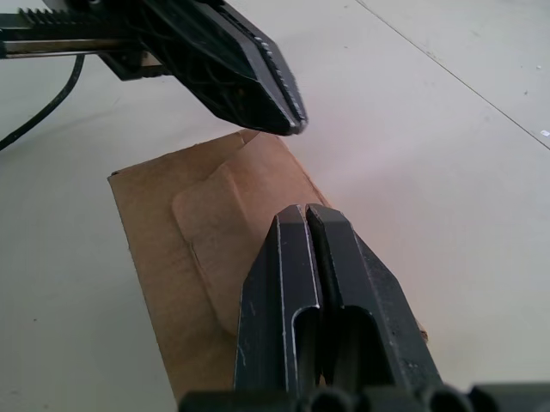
Do you think the point at (265, 40) or the point at (178, 395) is closer to the camera?
=> the point at (178, 395)
What's the distance from my viewpoint to the point at (195, 149)?
=> 13.1cm
What's the range from the camera to the point at (307, 249)?
=> 7.1cm
Determine whether the point at (223, 81) is positioned at a distance of less than 7cm from the camera.
=> nope
